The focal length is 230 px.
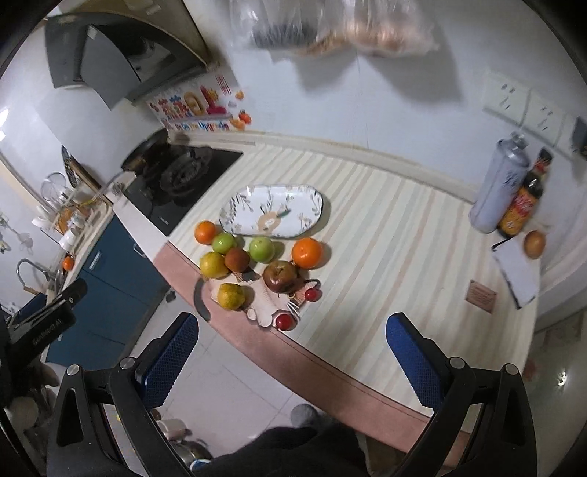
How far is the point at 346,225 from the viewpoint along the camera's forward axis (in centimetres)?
51.2

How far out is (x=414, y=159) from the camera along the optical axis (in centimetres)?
47.2

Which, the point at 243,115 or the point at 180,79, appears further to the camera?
the point at 243,115

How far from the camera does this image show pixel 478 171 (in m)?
0.359

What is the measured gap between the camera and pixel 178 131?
107.4 centimetres

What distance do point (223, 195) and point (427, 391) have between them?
0.722 metres

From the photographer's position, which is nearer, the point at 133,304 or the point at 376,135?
the point at 376,135

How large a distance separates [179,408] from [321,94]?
1.782 meters

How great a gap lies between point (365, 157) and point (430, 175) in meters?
0.183

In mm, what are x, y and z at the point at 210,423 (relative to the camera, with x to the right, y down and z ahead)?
(-493, 1056, 1019)

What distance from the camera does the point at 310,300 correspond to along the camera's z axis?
17.69 inches

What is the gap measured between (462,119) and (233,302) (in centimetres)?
61.3

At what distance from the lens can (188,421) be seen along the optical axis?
3.427 ft

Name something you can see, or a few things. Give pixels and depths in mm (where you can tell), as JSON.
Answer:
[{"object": "spray can", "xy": [499, 183]}, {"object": "oval patterned plate", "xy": [273, 210], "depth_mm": 587}, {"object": "cartoon-shaped cutting board", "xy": [267, 297], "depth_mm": 479}, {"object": "gas stove", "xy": [176, 180], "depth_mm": 805}, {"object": "dark red apple", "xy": [280, 275], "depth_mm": 447}]

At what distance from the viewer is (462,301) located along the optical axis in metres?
0.351

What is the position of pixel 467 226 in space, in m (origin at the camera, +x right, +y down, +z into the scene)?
(0.414, -0.056, 0.416)

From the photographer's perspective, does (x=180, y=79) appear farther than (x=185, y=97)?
No

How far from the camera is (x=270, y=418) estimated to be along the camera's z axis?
0.980 m
